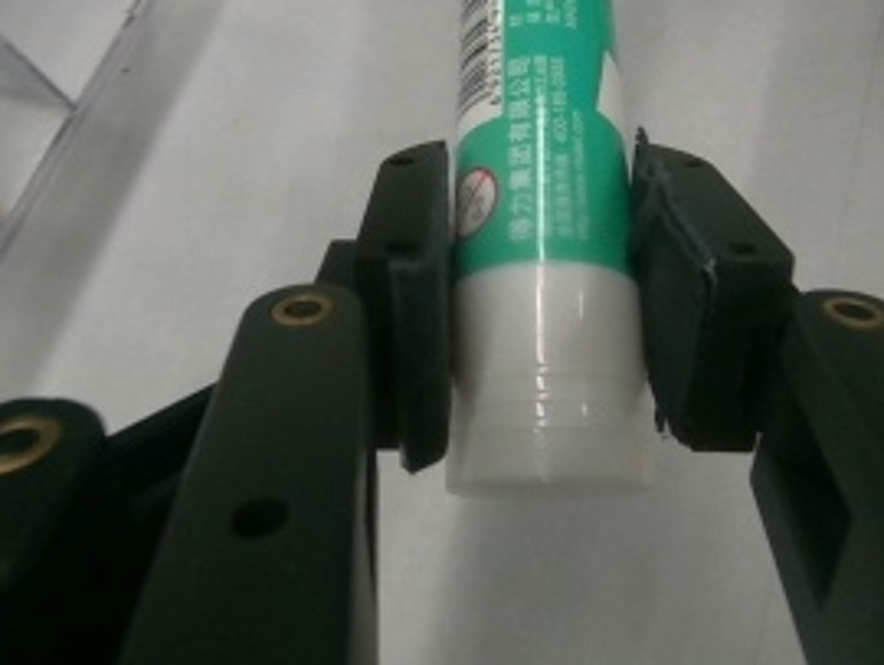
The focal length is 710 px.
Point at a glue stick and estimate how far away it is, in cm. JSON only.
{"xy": [551, 414], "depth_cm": 7.5}
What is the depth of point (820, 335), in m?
0.069
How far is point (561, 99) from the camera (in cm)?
8.8
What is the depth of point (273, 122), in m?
0.174
